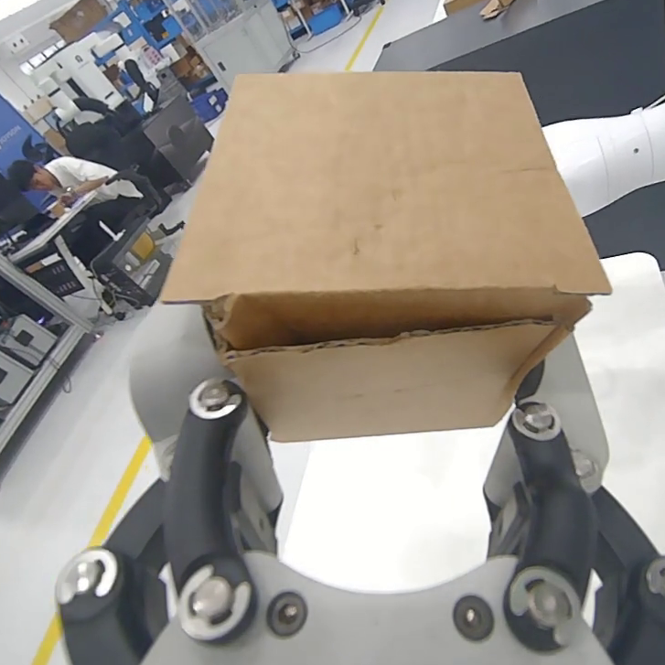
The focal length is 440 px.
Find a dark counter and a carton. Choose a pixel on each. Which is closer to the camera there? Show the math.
Dark counter: pixel (567, 39), depth ~ 97.8 cm
Carton: pixel (376, 235), depth ~ 8.6 cm
Depths: 8.6 < 97.8
Closer to the camera: carton
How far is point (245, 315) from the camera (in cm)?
8.3
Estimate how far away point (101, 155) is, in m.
3.608
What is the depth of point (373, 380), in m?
0.105
